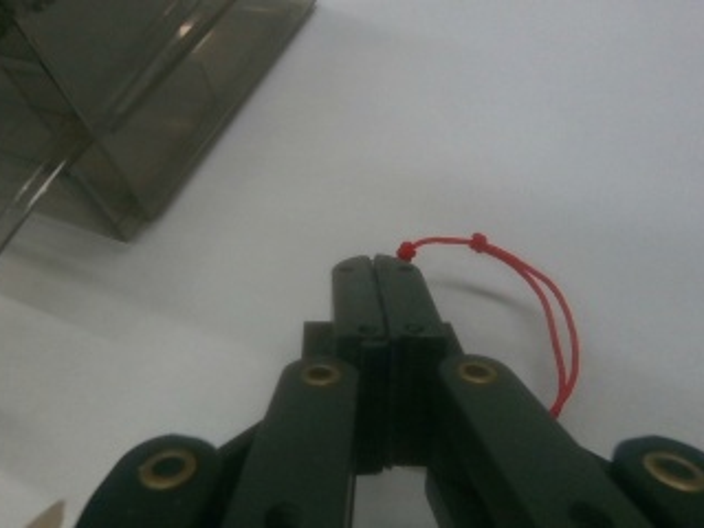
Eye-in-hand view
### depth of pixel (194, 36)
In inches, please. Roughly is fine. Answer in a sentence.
The depth of pixel (194, 36) is 6 in.

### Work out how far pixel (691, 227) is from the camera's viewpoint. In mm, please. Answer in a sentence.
Relative to the camera, pixel (691, 227) sits at a depth of 139 mm.

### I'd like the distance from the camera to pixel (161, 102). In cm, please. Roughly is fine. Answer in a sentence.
In this image, the depth of pixel (161, 102) is roughly 14 cm.

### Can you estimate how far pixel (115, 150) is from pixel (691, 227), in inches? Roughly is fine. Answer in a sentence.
The real-world distance between pixel (691, 227) and pixel (115, 150) is approximately 6 in.

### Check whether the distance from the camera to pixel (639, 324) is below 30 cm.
yes

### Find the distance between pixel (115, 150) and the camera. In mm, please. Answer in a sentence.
From the lens, pixel (115, 150) is about 128 mm away.

